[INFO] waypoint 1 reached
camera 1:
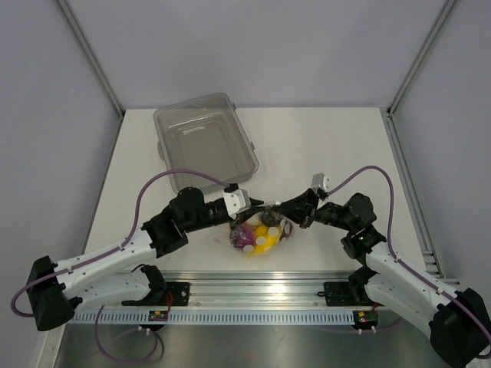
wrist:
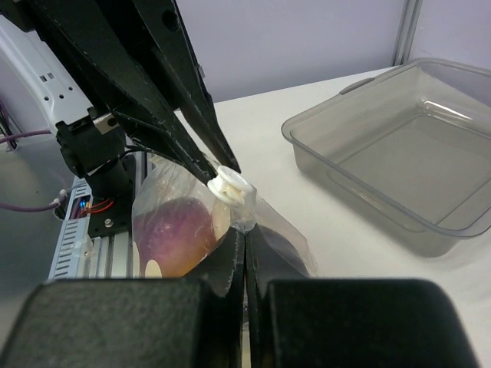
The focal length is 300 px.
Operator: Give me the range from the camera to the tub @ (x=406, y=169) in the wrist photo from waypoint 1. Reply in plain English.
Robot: The estimated depth of the tub @ (x=406, y=169) in the wrist photo from waypoint 1 from the camera is 50.9 centimetres.
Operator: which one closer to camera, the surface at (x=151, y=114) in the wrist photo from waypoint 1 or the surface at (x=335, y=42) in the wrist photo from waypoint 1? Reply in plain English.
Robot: Of the surface at (x=151, y=114) in the wrist photo from waypoint 1 and the surface at (x=335, y=42) in the wrist photo from waypoint 1, the one in front from the camera's view is the surface at (x=151, y=114) in the wrist photo from waypoint 1.
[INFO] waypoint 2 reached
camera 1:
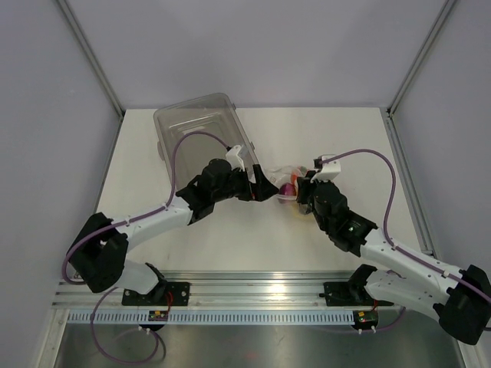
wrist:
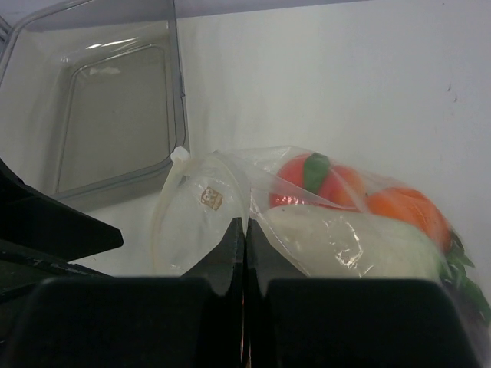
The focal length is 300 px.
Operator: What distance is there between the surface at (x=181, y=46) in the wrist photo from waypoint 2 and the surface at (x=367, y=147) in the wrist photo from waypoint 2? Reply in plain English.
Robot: Measured point to point, the surface at (x=181, y=46) in the wrist photo from waypoint 2 and the surface at (x=367, y=147) in the wrist photo from waypoint 2 are 38.5 centimetres apart.
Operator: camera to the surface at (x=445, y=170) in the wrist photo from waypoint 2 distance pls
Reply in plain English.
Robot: The range from the camera to the surface at (x=445, y=170) in the wrist photo from waypoint 2 is 34.4 centimetres.
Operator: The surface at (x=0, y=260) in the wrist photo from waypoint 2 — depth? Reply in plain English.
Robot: The estimated depth of the surface at (x=0, y=260) in the wrist photo from waypoint 2 from the camera is 12.6 centimetres.
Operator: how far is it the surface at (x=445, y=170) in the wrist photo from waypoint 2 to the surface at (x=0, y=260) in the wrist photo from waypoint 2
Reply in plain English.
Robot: The distance separating the surface at (x=445, y=170) in the wrist photo from waypoint 2 and the surface at (x=0, y=260) in the wrist photo from waypoint 2 is roughly 40.1 centimetres.
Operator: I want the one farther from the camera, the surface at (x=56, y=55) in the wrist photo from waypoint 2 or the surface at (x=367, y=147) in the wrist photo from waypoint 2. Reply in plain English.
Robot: Checking the surface at (x=56, y=55) in the wrist photo from waypoint 2 against the surface at (x=367, y=147) in the wrist photo from waypoint 2, the farther from the camera turns out to be the surface at (x=56, y=55) in the wrist photo from waypoint 2.
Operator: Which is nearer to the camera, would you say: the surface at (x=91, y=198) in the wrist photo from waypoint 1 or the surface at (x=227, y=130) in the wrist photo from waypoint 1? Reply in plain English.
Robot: Measured from the camera, the closer of the surface at (x=91, y=198) in the wrist photo from waypoint 1 and the surface at (x=227, y=130) in the wrist photo from waypoint 1 is the surface at (x=91, y=198) in the wrist photo from waypoint 1.
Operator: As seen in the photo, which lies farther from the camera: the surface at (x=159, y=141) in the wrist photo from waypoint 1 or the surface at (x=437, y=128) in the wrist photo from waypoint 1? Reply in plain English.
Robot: Measured from the camera, the farther of the surface at (x=159, y=141) in the wrist photo from waypoint 1 and the surface at (x=437, y=128) in the wrist photo from waypoint 1 is the surface at (x=437, y=128) in the wrist photo from waypoint 1.
